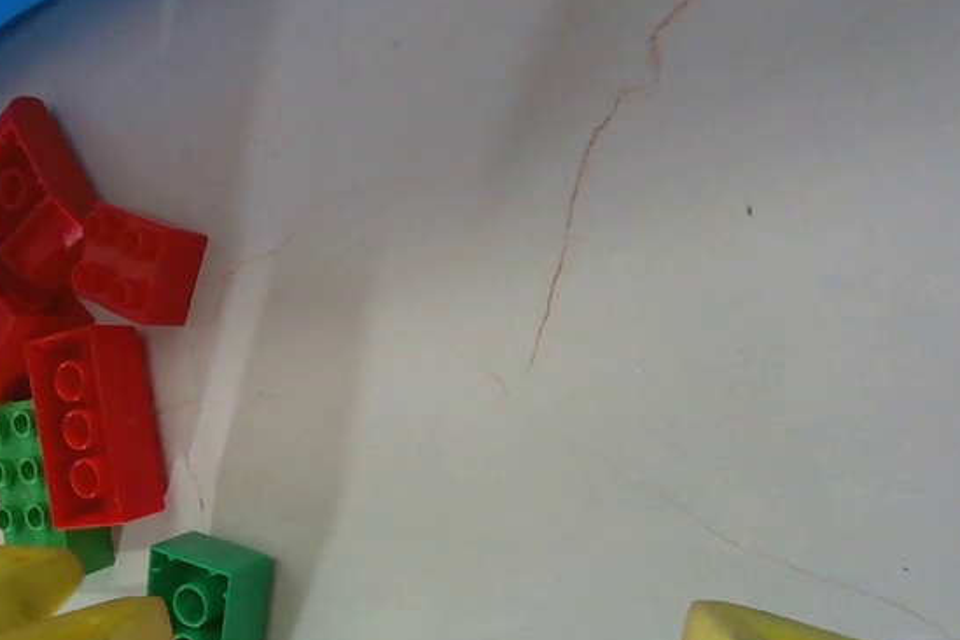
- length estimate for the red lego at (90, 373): 63 millimeters
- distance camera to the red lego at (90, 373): 221 millimeters
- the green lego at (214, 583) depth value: 209 millimeters
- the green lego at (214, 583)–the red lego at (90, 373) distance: 79 millimeters
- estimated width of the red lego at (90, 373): 37 millimeters
